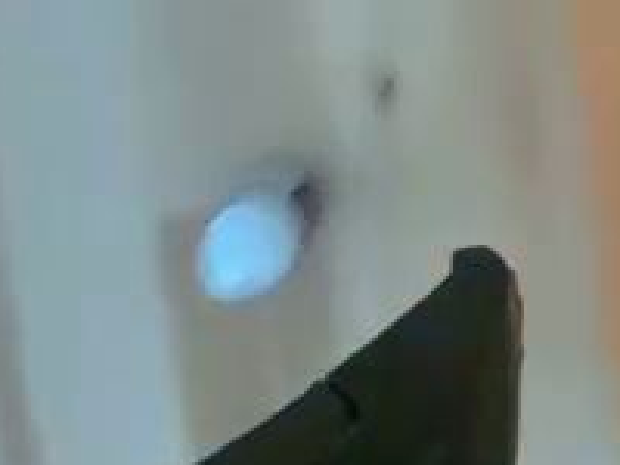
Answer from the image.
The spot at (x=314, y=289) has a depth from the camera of 246 mm.
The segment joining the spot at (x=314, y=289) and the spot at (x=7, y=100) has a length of 80 mm.
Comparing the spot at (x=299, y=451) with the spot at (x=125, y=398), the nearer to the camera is the spot at (x=299, y=451).
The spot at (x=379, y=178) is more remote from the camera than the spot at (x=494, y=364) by 151 mm.
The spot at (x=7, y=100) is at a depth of 246 mm.
